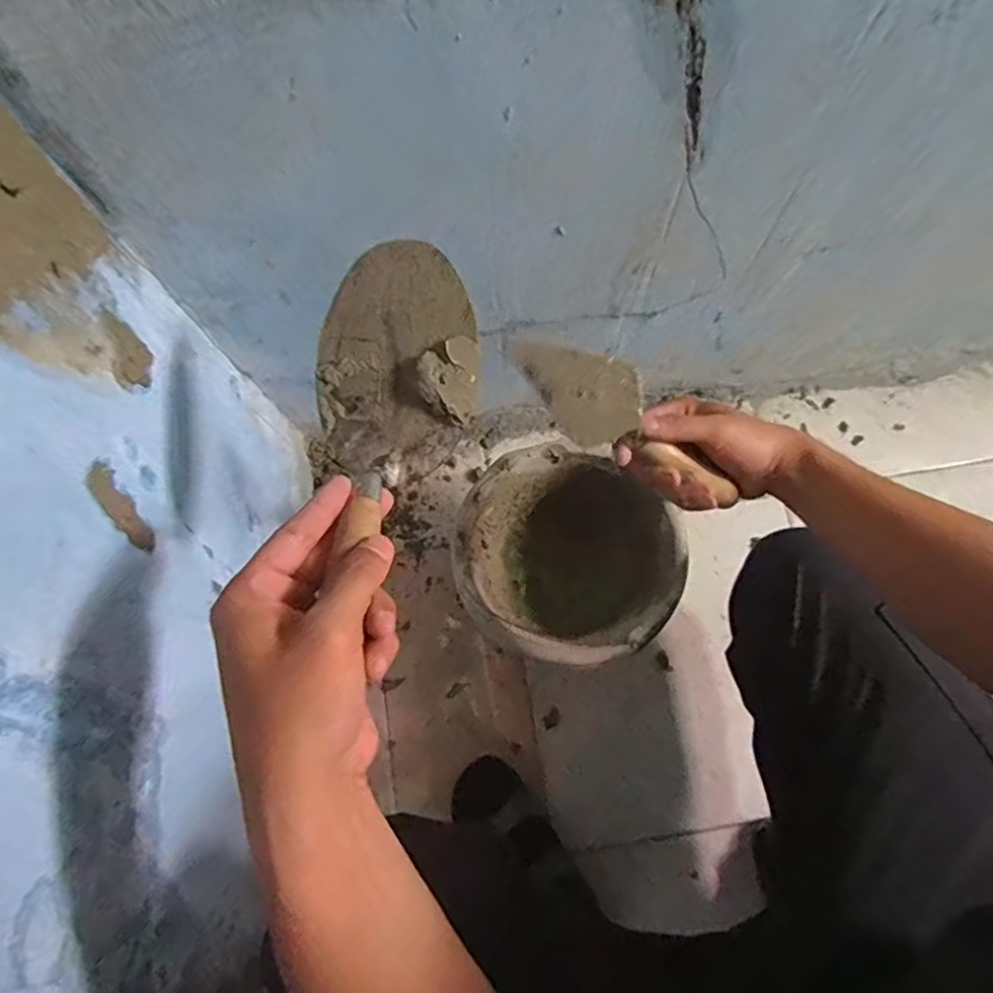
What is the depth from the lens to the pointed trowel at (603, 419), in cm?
45.2
